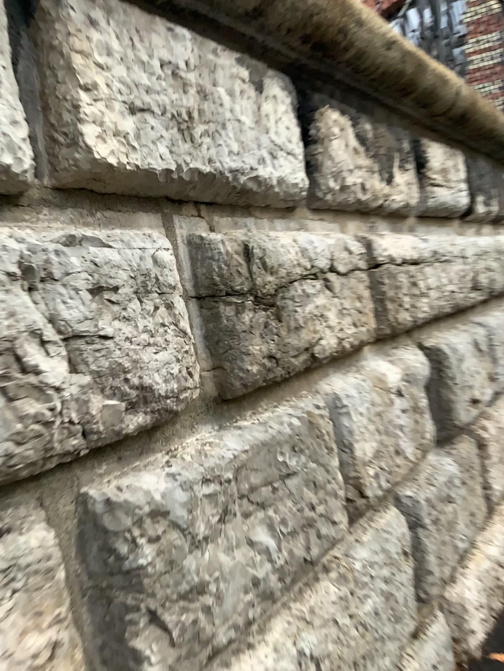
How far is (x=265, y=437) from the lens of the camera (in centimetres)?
118

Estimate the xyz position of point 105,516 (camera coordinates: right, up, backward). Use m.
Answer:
(-0.23, -0.29, -0.88)

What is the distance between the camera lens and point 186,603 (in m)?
0.96

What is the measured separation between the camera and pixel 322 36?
153 centimetres

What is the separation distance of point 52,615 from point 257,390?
0.69 m

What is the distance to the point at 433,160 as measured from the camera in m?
2.36

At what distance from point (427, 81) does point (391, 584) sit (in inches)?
66.6

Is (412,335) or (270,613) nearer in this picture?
(270,613)

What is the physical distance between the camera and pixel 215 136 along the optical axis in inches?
46.5

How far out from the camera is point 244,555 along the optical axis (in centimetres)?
110

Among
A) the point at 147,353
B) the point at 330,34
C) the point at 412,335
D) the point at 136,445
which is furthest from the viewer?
the point at 412,335

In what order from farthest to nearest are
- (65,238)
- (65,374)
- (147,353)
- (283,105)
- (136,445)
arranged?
(283,105)
(136,445)
(147,353)
(65,238)
(65,374)

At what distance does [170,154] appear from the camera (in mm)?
1081

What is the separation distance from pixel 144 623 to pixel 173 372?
0.41 m

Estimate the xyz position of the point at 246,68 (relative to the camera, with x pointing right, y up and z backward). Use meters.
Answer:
(-0.01, 0.60, -1.30)

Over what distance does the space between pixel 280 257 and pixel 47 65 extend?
0.63 m

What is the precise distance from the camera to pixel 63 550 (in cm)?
85

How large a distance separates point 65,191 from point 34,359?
376mm

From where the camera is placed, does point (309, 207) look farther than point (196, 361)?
Yes

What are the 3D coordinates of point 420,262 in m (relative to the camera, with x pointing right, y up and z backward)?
(0.63, 0.25, -2.09)

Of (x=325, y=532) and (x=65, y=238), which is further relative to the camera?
(x=325, y=532)

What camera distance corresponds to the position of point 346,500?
1.56 m

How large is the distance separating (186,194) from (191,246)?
0.11m
